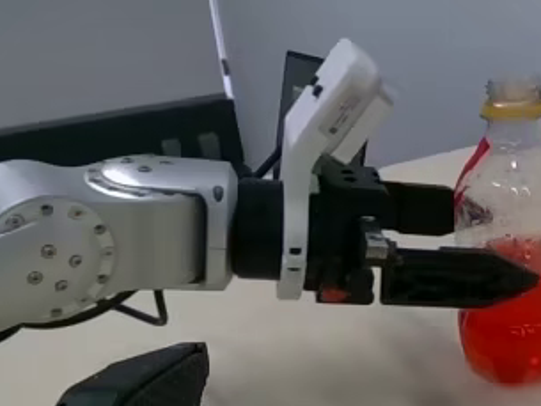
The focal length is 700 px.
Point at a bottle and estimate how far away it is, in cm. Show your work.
Location: (515, 201)
Opposite edges: (516, 78), (516, 383)
Size in the image = 383 - 78 = 305 px
Actual size ~ 15.0 cm
Distance = focal length * actual size / size in the image = 700 * 15.0 / 305 = 34.4 cm
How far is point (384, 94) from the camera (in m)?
0.31
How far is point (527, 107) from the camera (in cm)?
31.5
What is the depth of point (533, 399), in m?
0.35
